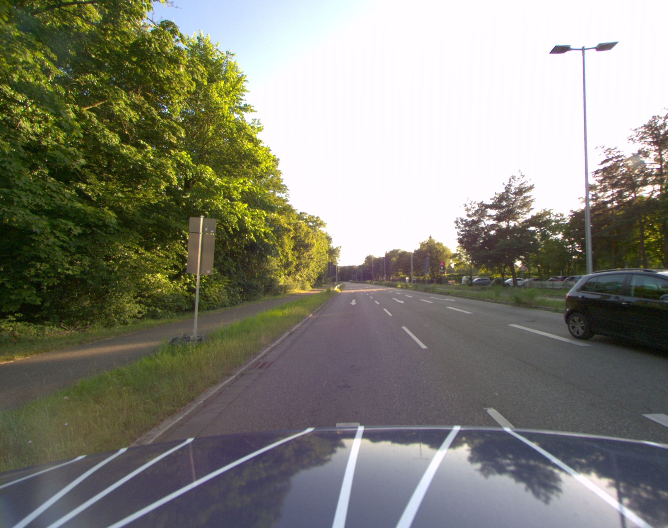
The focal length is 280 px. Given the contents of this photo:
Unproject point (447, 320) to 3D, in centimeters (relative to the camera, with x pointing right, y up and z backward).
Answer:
(444, -219, -1045)

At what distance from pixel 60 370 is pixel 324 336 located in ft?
18.5

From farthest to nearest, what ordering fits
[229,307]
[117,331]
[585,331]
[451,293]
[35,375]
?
1. [451,293]
2. [229,307]
3. [117,331]
4. [585,331]
5. [35,375]

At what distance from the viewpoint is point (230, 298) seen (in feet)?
58.6

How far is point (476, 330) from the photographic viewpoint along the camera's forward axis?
27.3 feet

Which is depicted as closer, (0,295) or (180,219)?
(0,295)

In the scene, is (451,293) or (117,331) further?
(451,293)

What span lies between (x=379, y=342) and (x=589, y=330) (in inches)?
187

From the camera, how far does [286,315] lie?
12.1 metres

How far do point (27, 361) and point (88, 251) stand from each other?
12.3 feet

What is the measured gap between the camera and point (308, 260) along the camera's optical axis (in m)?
37.8

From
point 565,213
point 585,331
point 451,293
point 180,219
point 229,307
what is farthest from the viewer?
point 565,213

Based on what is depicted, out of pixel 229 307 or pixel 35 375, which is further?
pixel 229 307

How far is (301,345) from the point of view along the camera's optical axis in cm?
766

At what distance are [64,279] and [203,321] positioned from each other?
13.8ft

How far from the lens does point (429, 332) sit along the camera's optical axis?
8299 mm

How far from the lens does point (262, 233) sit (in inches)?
545

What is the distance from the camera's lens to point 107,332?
9475 mm

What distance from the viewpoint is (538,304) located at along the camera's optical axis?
39.9 feet

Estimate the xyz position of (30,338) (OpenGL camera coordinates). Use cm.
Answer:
(-768, -195, -797)

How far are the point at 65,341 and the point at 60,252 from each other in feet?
8.18

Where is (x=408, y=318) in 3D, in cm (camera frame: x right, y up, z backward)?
(323, -233, -1170)

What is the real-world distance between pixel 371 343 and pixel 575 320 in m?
4.86
